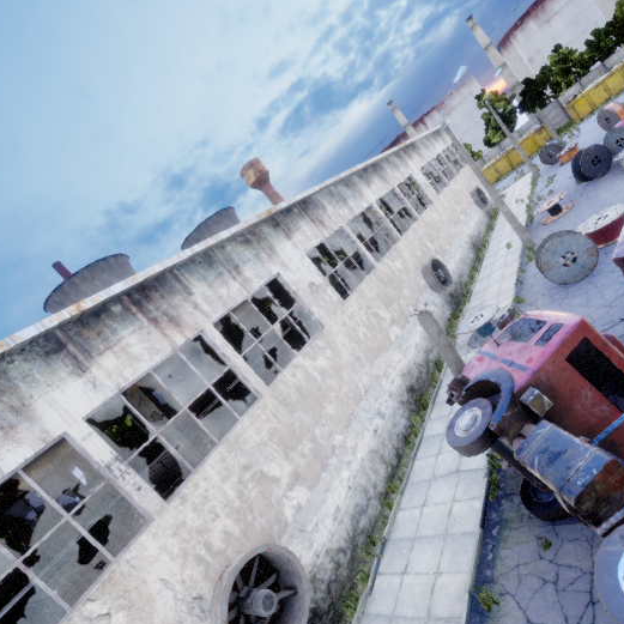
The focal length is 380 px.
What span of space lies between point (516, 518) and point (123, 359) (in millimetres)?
9880

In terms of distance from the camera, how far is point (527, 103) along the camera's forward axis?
188ft

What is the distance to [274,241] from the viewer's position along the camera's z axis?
1477cm

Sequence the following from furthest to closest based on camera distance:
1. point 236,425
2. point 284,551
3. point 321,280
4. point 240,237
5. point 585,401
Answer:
point 321,280, point 240,237, point 236,425, point 284,551, point 585,401

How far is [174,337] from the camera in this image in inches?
409

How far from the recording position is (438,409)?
48.2 ft

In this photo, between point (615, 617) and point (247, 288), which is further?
point (247, 288)

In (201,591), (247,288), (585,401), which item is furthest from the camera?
(247,288)

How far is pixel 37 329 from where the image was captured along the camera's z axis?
26.7ft

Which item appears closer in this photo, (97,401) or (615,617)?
(615,617)

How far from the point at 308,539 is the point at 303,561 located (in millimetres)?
512

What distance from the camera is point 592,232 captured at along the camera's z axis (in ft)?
53.5

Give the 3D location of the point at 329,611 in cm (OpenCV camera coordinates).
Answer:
(46, 765, 951)

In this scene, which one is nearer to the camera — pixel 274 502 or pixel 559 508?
pixel 559 508

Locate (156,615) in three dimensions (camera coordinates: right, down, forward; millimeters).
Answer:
(-3036, 5933, 7443)

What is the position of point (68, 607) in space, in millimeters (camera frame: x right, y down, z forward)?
(-4343, 5305, 6891)

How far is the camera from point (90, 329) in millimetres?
9185

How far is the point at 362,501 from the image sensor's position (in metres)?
11.7

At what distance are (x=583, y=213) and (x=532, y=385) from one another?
1881 centimetres

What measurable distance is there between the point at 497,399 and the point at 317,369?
20.4ft

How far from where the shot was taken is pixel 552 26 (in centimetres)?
7066

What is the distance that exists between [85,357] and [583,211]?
24.9 meters

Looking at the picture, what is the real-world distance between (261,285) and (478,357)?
7.51 metres
